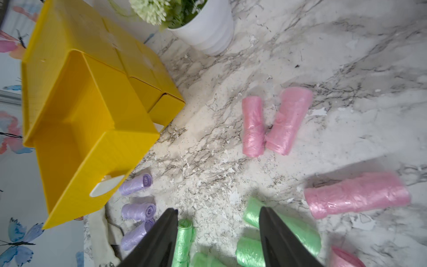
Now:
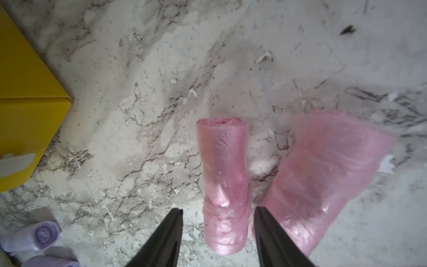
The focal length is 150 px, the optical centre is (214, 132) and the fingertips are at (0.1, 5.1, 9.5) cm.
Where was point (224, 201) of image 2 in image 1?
[252, 126]
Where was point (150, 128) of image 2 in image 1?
[219, 112]
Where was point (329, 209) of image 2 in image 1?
[293, 120]
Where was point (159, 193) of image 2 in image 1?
[219, 144]
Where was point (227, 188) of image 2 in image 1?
[253, 120]
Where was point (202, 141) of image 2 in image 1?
[244, 104]
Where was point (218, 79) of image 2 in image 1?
[251, 87]
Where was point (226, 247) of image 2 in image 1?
[252, 149]
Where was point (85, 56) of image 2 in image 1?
[195, 86]
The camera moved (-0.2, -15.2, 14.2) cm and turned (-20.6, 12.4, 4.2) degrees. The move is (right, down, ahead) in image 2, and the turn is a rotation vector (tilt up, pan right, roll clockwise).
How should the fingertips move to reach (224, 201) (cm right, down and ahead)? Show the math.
Same point in image 1: (252, 126)
Lens distortion: small
With the camera's turn undone = (252, 126) rotated by (20.6, -12.4, -4.2) degrees = (218, 68)
Shift in y = 68 - 201 = -133 px
Pixels from centre = 68 - 132 = -64 px
Depth = (focal length * move down - pixels from centre * move ahead) / shift = (150 * (-15.2) - (-64) * 14.2) / (-133) = (-2280 - (-908.8)) / (-133) = -1371.2 / (-133) = 10.3 cm
Right of the camera ≈ 0.7 cm
Down from the camera ≈ 4.4 cm
From the fingertips = (right, down, depth) - fingertips = (0.7, 4.4, 10.3) - (0.1, 5.1, 9.5) = (0.6, -0.7, 0.8) cm
Between the fingers? maybe
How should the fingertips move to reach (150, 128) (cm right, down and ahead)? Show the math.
Same point in image 1: (219, 112)
Lens distortion: small
With the camera's turn undone = (219, 112) rotated by (20.6, -12.4, -4.2) degrees = (181, 51)
Shift in y = 51 - 128 = -77 px
Pixels from centre = 51 - 132 = -81 px
Depth = (focal length * move down - pixels from centre * move ahead) / shift = (150 * (-15.2) - (-81) * 14.2) / (-77) = (-2280 - (-1150.2)) / (-77) = -1129.8 / (-77) = 14.7 cm
Right of the camera = (x - centre x) * depth / focal length = (150 - 214) * 14.7 / 150 = -6.3 cm
Down from the camera = (y - centre y) * depth / focal length = (128 - 132) * 14.7 / 150 = -0.4 cm
From the fingertips = (right, down, depth) - fingertips = (-6.3, -0.4, 14.7) - (0.1, 5.1, 9.5) = (-6.4, -5.5, 5.2) cm
Between the fingers? no
